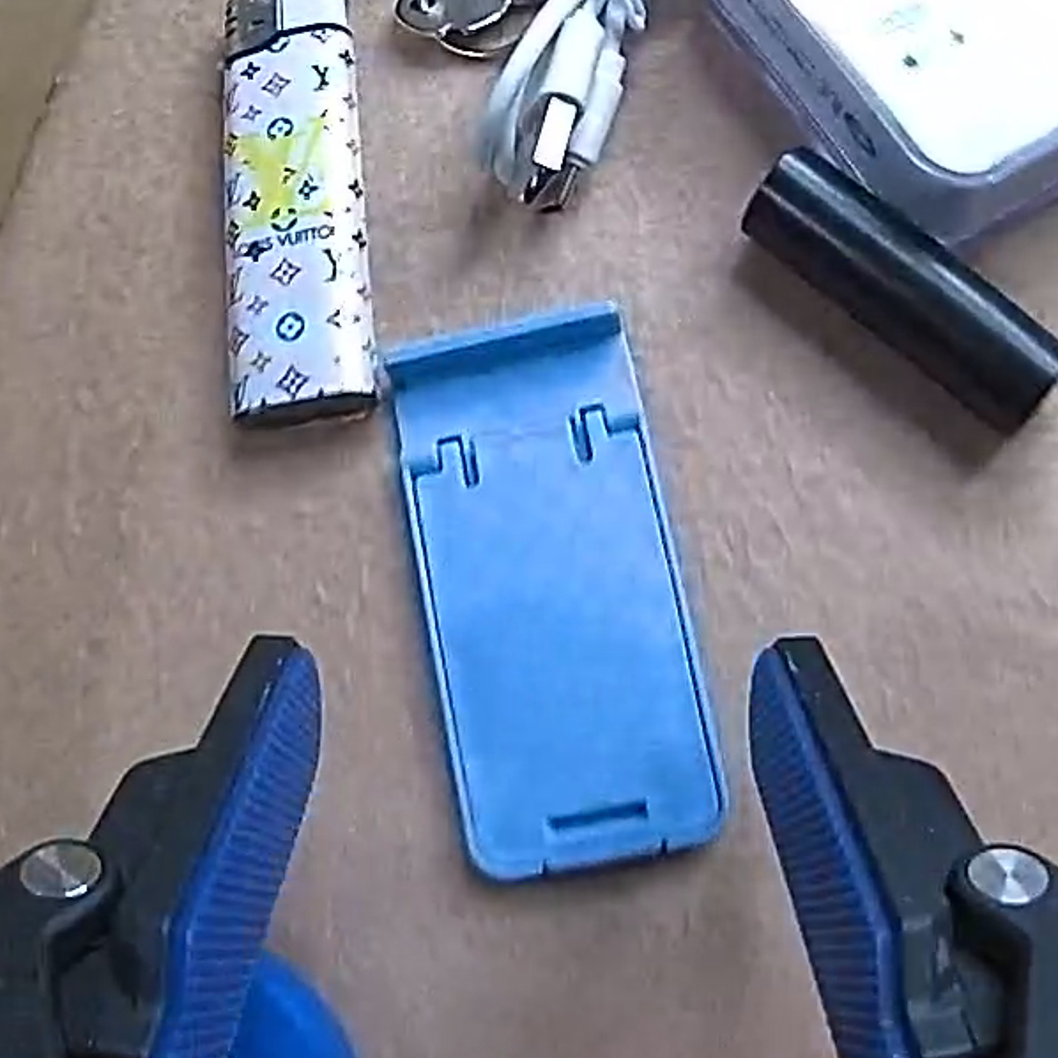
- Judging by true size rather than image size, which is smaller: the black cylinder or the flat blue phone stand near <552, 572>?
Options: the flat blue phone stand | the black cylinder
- the black cylinder
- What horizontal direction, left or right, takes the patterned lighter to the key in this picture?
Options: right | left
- right
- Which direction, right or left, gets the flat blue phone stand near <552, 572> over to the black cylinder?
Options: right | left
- right
